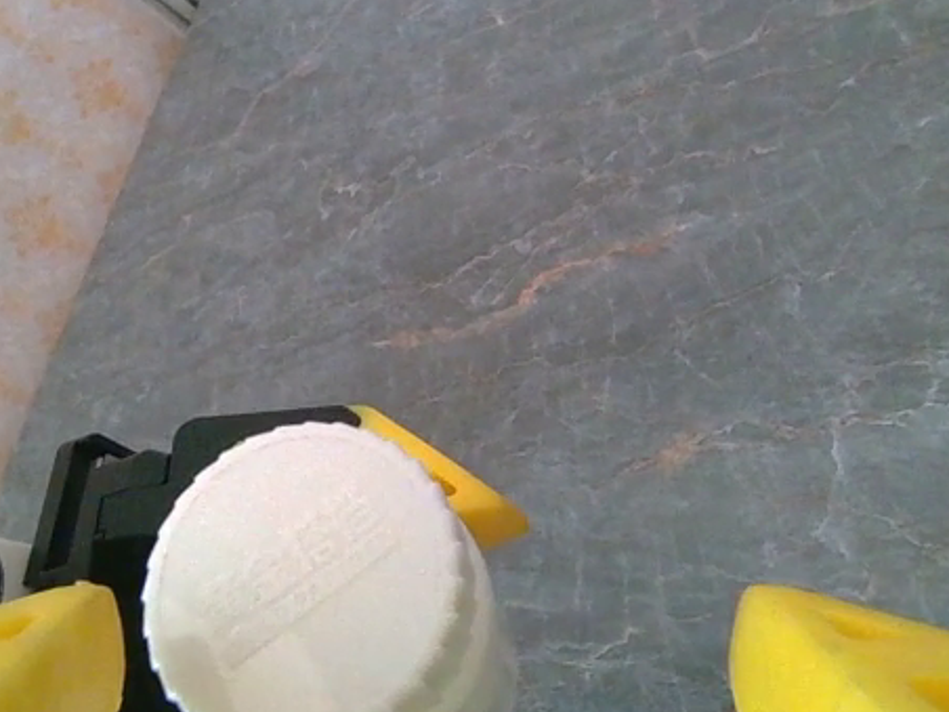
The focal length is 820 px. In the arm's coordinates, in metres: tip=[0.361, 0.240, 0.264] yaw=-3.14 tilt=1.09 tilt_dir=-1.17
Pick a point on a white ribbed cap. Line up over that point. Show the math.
White ribbed cap: at (324, 629)
Going straight down, the gripper lands at: (434, 626)
Offset right in the image ≈ -0.012 m
Offset up in the image ≈ 0.000 m
Image right, in the arm's axes = (cos(yaw), sin(yaw)) = (cos(-3.14), sin(-3.14)) = (-1.000, -0.002)
Image up, in the arm's axes = (-sin(yaw), cos(yaw)) = (0.002, -1.000)
Move = offset right × image right + offset up × image up = -0.012 × (-1.000, -0.002) + 0.000 × (0.002, -1.000) = (0.012, 0.000) m
New position = tip + move = (0.361, 0.240) + (0.012, 0.000) = (0.373, 0.240) m
Length of the move = √(0.012² + 0.000²) = 0.012 m
Already lined up (within 0.02 m)? 0.012 < 0.02, so yes
